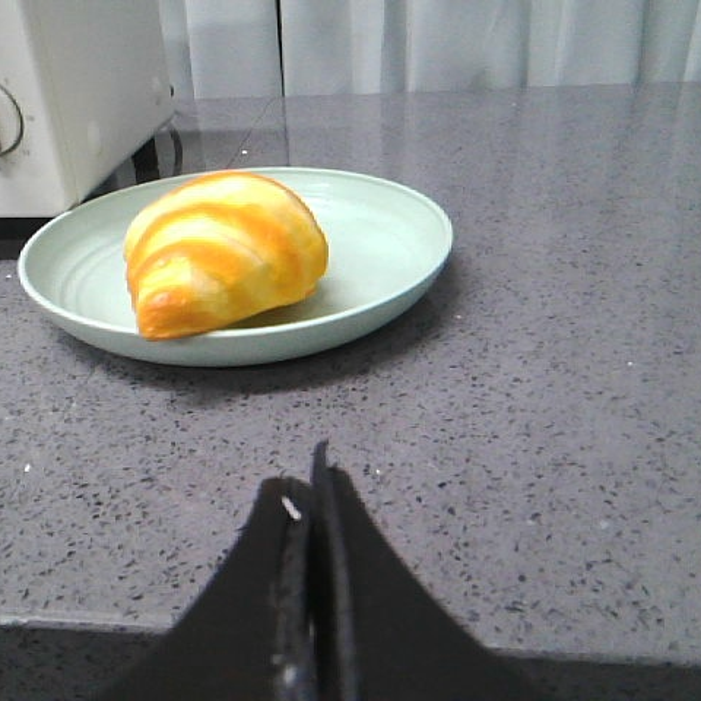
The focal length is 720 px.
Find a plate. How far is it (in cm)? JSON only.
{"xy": [390, 237], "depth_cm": 36.2}
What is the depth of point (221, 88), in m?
0.72
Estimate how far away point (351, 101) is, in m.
0.68
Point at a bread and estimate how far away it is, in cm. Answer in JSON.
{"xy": [228, 247], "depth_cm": 25.7}
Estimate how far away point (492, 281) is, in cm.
33.8
